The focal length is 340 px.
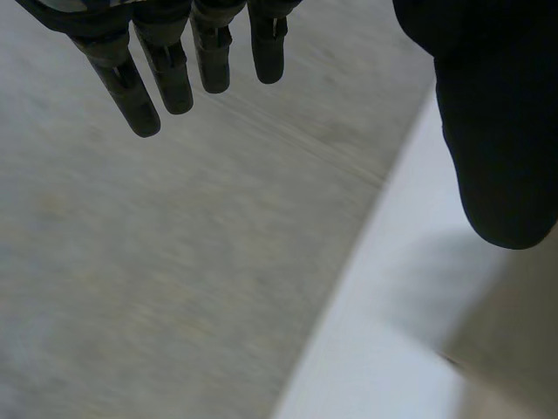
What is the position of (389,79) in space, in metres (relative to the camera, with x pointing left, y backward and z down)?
(-0.168, -0.522, -0.203)

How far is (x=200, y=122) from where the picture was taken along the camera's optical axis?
1.611 ft

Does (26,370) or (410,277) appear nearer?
(410,277)

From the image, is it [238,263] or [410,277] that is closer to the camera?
[410,277]

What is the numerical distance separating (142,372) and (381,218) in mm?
384

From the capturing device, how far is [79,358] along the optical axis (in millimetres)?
456

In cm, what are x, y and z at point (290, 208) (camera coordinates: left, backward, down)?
(-1.6, -49.5, -0.6)

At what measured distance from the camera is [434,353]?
8.84 inches

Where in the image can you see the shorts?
[514,350]

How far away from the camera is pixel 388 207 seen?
0.453 m

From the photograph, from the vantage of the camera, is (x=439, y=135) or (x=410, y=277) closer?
(x=410, y=277)

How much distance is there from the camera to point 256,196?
0.492 m

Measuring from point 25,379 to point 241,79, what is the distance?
1.650 ft

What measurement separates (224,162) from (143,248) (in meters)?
0.164

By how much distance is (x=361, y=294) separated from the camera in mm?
389

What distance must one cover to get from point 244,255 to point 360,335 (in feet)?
0.673

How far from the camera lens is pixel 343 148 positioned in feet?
1.667

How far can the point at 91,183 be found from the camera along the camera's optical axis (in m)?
0.471
